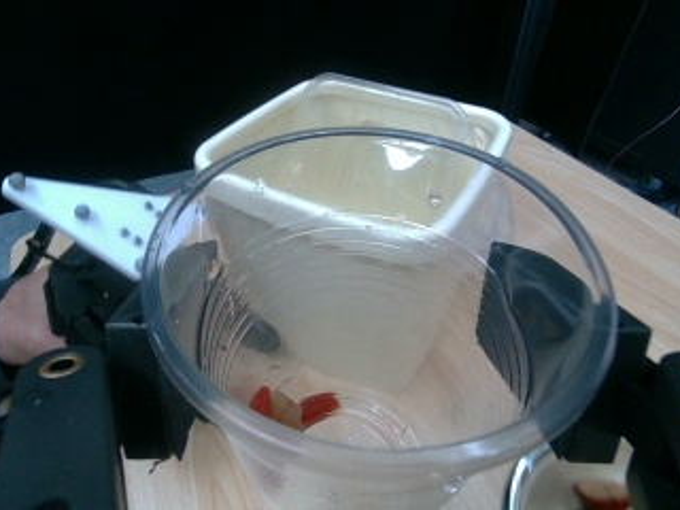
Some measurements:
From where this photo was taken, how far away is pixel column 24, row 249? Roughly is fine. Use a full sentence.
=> The image puts pixel column 24, row 249 at a depth of 0.42 meters.
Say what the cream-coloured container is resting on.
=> A light wooden surface
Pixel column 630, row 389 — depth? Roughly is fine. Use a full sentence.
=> The camera sees pixel column 630, row 389 at a depth of 0.07 meters.
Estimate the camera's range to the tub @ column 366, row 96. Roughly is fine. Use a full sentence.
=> The tub @ column 366, row 96 has a depth from the camera of 0.35 meters.
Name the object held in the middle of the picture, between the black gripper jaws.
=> A clear plastic cup
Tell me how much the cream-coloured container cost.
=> The photo can't show what the container cost.
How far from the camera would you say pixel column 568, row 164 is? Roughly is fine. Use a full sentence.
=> The depth of pixel column 568, row 164 is 0.54 meters.
